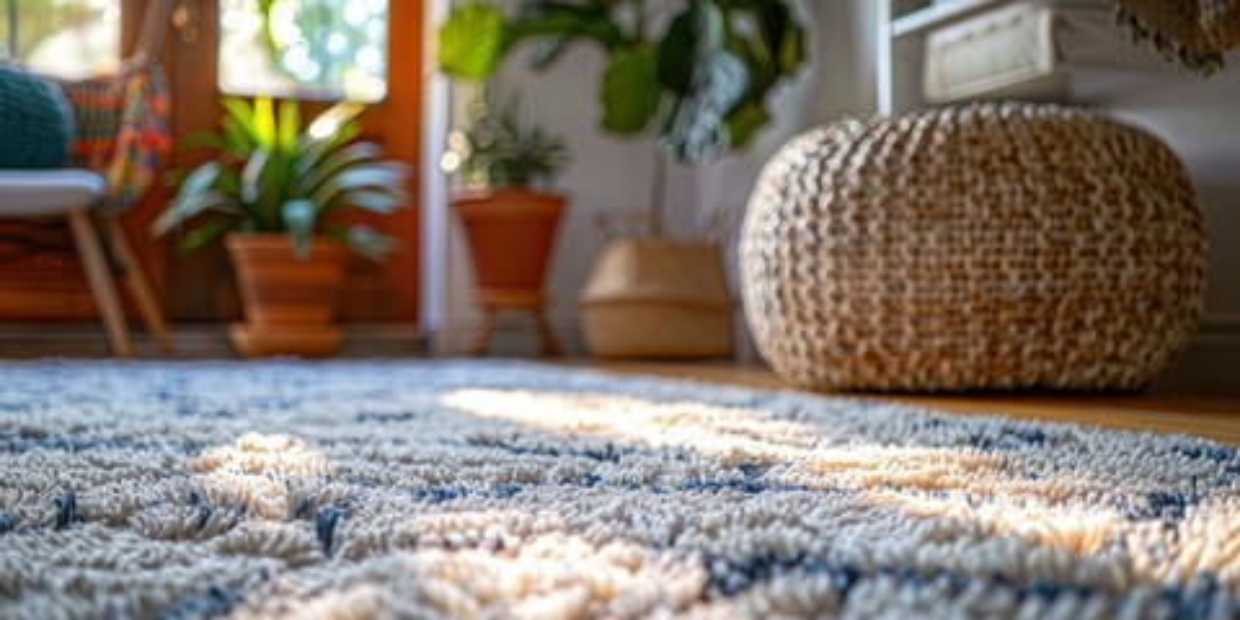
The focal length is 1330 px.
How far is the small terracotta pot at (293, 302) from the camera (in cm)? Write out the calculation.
Endpoints: (285, 234), (285, 355)
Actual size ≈ 20.6 cm
Apparent size = 355 - 234 = 121 px
Depth = focal length · actual size / apparent size = 1330 · 20.6 / 121 = 226.4 cm
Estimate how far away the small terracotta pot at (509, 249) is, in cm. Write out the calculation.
Endpoints: (452, 207), (565, 207)
Actual size ≈ 20.2 cm
Apparent size = 565 - 452 = 113 px
Depth = focal length · actual size / apparent size = 1330 · 20.2 / 113 = 237.8 cm
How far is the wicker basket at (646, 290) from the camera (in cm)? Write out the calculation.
Endpoints: (578, 297), (732, 297)
Actual size ≈ 26.0 cm
Apparent size = 732 - 578 = 154 px
Depth = focal length · actual size / apparent size = 1330 · 26.0 / 154 = 224.5 cm
